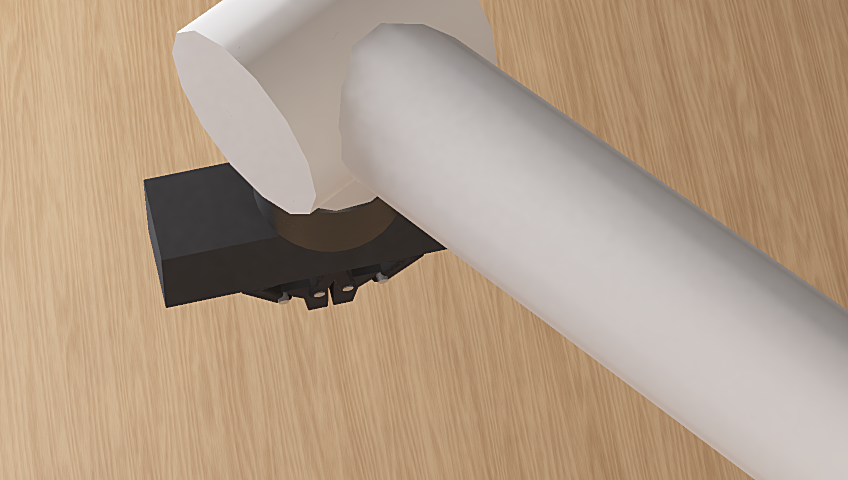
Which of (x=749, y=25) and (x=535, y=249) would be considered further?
(x=749, y=25)

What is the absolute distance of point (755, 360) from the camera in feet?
3.066

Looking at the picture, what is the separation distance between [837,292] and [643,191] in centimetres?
75.2

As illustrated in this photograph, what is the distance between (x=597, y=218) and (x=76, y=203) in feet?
2.647

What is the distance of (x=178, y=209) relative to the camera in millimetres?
1177

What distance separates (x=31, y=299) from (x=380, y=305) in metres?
0.196

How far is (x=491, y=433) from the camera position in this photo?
5.473 ft

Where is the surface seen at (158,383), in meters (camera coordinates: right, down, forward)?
(-0.147, 0.079, 1.682)

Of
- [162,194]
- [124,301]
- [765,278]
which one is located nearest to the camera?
[765,278]

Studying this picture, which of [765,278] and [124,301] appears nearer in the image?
[765,278]

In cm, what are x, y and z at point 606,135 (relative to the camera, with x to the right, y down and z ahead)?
(10.6, -6.1, 176.8)

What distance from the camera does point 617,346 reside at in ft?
3.178

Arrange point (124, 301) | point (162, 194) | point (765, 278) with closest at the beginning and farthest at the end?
point (765, 278) → point (162, 194) → point (124, 301)

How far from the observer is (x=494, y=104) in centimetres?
101.2

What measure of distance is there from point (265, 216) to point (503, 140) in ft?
0.628

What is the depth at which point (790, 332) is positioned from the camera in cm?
93.6

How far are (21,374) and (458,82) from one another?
2.344ft

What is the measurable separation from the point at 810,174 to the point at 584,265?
804 millimetres

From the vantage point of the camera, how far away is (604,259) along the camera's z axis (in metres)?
0.969

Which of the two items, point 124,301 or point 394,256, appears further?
point 124,301

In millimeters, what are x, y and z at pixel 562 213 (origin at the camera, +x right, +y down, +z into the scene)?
(45, -9, 981)

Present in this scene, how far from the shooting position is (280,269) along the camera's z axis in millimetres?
1209

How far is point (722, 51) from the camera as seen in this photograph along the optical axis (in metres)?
1.799
